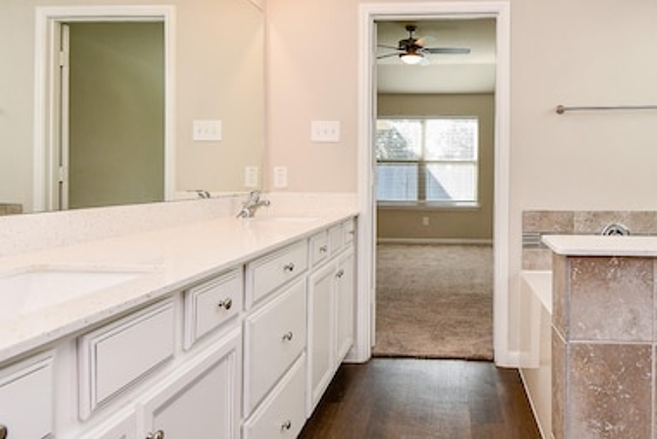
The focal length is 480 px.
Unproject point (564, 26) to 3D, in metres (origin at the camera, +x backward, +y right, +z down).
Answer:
(-2.41, 1.31, -1.07)

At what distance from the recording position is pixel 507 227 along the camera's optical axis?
101 inches

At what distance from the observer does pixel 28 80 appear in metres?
1.38

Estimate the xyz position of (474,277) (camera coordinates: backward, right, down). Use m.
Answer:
(-4.85, 1.52, 0.59)

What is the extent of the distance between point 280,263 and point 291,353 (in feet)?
1.15

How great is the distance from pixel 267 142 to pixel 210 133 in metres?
0.61

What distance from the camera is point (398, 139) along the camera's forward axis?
7.30 metres

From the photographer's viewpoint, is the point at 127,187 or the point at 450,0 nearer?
the point at 127,187

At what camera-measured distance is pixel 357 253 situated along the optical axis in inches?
110

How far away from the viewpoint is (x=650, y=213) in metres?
2.39

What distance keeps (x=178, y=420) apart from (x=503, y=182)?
6.62 feet

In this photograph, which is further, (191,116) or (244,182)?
(244,182)

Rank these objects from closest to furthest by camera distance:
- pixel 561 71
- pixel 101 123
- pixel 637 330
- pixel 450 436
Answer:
pixel 637 330 < pixel 101 123 < pixel 450 436 < pixel 561 71

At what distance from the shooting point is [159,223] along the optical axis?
1.98m

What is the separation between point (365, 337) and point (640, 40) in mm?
2256

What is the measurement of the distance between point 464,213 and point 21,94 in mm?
6478

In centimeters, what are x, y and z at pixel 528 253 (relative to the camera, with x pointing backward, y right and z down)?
(-257, 112, 19)

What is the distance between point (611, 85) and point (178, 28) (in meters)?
2.18

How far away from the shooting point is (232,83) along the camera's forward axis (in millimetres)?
2466

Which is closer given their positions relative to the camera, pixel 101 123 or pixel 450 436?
pixel 101 123

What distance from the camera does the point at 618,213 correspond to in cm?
244

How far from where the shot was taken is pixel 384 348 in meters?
2.97

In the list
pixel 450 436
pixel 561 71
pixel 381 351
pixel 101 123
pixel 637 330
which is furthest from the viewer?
pixel 381 351
